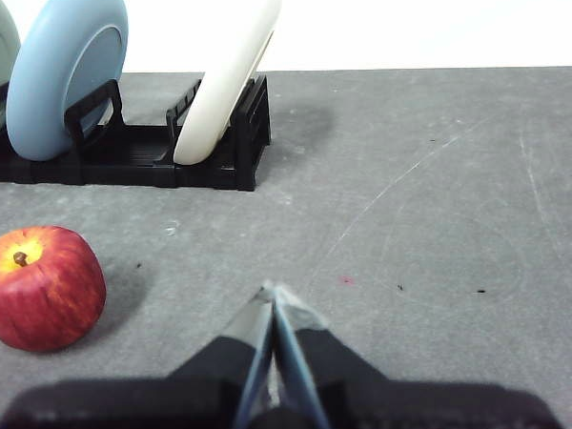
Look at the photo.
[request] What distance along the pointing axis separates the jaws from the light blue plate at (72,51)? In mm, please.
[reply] roughly 279 mm
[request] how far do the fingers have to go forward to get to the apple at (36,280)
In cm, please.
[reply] roughly 8.8 cm
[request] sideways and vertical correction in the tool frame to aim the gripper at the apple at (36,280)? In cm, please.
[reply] left: 12.7 cm, down: 4.5 cm
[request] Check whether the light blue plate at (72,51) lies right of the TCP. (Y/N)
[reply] N
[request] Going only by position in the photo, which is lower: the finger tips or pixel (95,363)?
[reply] pixel (95,363)
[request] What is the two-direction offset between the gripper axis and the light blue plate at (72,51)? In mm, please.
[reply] left: 171 mm, up: 67 mm
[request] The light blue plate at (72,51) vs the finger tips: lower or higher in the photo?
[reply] higher
